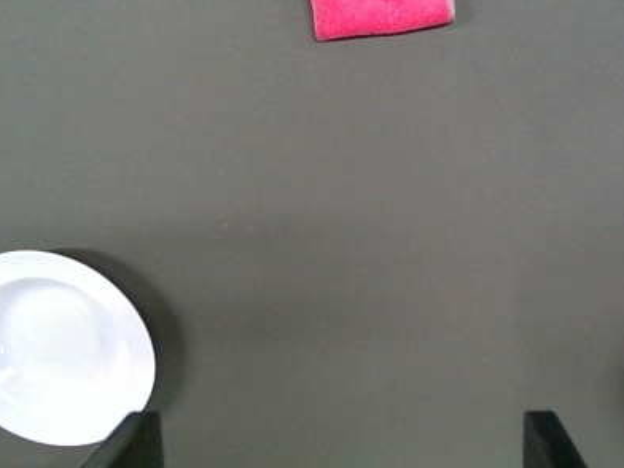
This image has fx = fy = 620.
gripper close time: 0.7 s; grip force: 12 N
Camera distance of the surface at <449, 382>? Somewhere near 62.6 centimeters.
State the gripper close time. The gripper close time is 0.7 s.
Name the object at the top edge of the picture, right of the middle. It looks like a folded bright pink cloth.
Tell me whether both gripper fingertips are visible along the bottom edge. Yes, both are visible.
Can you tell if the surface at <392, 346> is closer to the camera than the surface at <144, 429>? (yes/no) no
What's the 3D distance the plate @ <46, 344> to the surface at <131, 115>? Roughly 26.2 centimeters.
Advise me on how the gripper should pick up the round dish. Grip it gently by the rim and keep it level so it doesn't slip or tip.
